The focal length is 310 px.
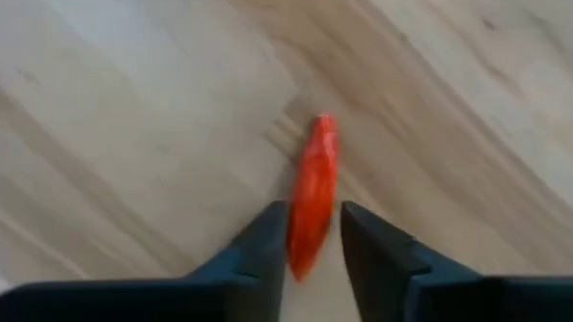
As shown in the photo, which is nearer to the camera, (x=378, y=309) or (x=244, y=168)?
(x=378, y=309)

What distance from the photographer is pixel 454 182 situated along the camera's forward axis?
112 millimetres

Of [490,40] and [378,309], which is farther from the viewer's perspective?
[490,40]

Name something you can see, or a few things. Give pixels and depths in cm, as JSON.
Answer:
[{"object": "red chili pepper", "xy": [312, 195], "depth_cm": 10.2}]

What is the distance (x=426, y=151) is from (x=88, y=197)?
4.83 inches

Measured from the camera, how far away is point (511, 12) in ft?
0.350

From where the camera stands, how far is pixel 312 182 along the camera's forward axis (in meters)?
0.102

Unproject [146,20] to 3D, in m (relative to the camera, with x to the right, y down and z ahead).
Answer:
(-0.048, -0.048, 0.107)

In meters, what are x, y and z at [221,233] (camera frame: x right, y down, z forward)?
(-0.024, 0.026, 0.114)

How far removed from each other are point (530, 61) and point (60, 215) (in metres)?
0.177

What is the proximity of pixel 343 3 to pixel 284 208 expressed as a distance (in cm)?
7.2

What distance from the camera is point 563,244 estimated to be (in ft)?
0.374

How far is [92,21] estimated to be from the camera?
107 millimetres

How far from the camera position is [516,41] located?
0.108 metres

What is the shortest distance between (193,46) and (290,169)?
5.4 cm

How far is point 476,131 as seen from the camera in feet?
0.362

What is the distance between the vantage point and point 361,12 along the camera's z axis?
107mm
